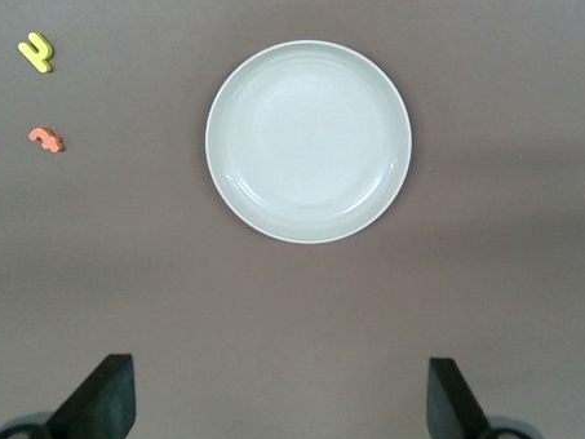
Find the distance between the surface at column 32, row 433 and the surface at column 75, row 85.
About 451 mm.

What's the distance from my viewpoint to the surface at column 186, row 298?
About 565 mm.

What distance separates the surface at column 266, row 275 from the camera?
About 550 mm.

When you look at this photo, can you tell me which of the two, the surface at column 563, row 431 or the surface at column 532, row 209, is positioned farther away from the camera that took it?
The surface at column 563, row 431.

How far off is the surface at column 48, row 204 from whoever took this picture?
About 539 mm.

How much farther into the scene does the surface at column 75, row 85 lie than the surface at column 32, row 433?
About 383 mm.

